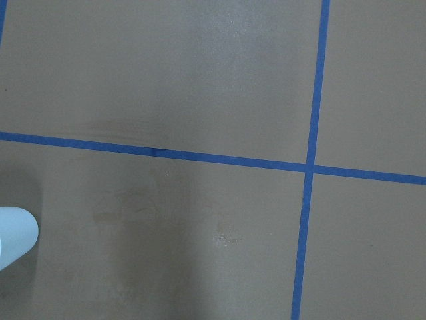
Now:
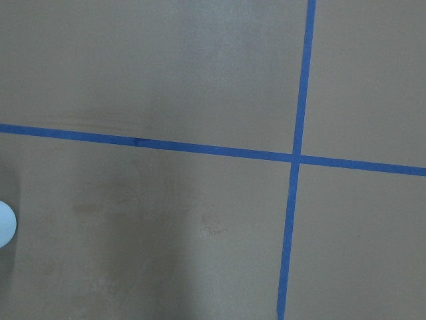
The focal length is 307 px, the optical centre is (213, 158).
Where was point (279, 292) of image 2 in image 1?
[294, 300]
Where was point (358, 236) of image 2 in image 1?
[372, 245]
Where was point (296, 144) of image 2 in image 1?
[310, 154]
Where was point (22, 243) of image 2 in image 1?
[43, 250]
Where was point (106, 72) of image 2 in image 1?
[125, 84]
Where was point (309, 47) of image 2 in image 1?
[322, 58]
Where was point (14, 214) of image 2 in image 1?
[36, 221]
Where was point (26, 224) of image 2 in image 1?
[47, 231]
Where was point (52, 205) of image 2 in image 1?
[72, 213]
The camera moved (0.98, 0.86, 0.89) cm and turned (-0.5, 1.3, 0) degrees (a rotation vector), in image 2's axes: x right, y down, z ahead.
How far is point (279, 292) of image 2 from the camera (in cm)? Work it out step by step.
Match in image 1: (294, 300)
Lens distortion: small
With the camera's turn undone = (294, 300) rotated by (0.5, -1.3, 0) degrees = (286, 296)
Shift in x = 286 - 279 = 7 px, too small to triangulate
Depth ≈ 36.0 cm
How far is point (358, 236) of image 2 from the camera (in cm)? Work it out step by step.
Match in image 1: (372, 245)
Lens distortion: small
With the camera's turn undone = (372, 245) rotated by (0.5, -1.3, 0) degrees = (363, 241)
Shift in x = 363 - 358 = 5 px, too small to triangulate
Depth ≈ 36.4 cm
